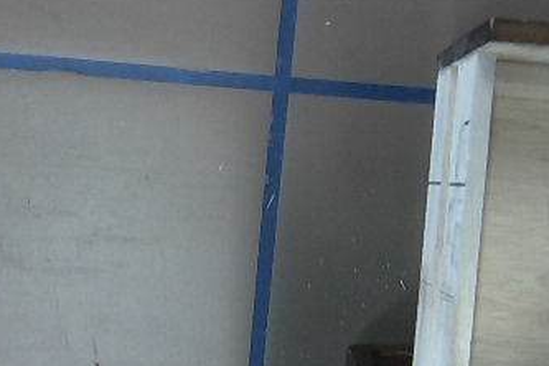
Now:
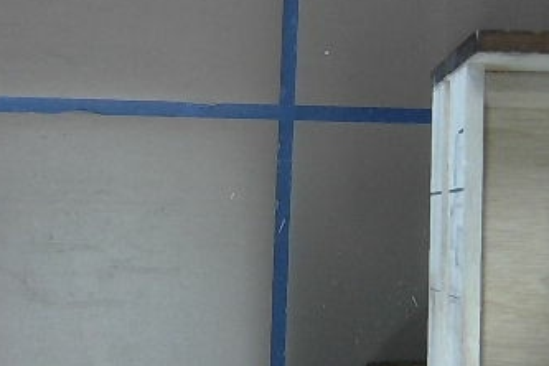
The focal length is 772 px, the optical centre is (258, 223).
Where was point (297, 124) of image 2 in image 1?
[292, 97]
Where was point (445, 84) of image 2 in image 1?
[452, 70]
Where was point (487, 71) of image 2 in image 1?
[498, 61]
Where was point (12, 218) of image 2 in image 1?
out of view
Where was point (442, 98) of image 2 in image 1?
[448, 84]
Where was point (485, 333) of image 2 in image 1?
[475, 330]
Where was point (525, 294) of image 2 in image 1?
[519, 292]
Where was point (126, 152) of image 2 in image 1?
[111, 116]
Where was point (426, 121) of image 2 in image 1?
[427, 102]
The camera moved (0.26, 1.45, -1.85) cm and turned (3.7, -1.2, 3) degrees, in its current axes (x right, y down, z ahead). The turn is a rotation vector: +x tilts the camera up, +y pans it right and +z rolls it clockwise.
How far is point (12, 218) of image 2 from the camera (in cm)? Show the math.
Match in image 1: out of view, so can't triangulate
Depth by eye ~ 49.3 cm
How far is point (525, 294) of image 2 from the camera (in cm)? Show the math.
Match in image 1: (519, 292)
Lens distortion: small
Corrected for the turn = (519, 292) rotated by (-3.7, 1.2, -3) degrees = (544, 329)
Parallax in y = 329 - 294 = 35 px
Pixels from centre = 329 - 223 = 106 px
Depth = (focal length * move down - pixels from centre * move ahead) / parallax = (772 * 1.45 - 106 * (-1.85)) / 35 = (1119.4 - (-196.1)) / 35 = 1315.5 / 35 = 37.6 cm
